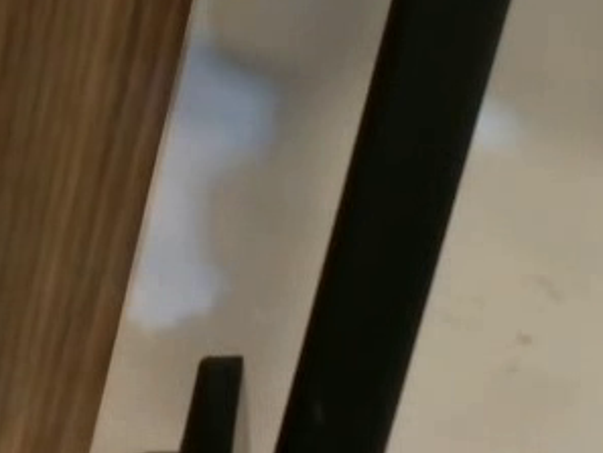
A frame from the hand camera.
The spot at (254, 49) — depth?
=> 9.2 inches
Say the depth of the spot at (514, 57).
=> 8.8 inches
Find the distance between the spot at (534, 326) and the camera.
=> 9.1 inches
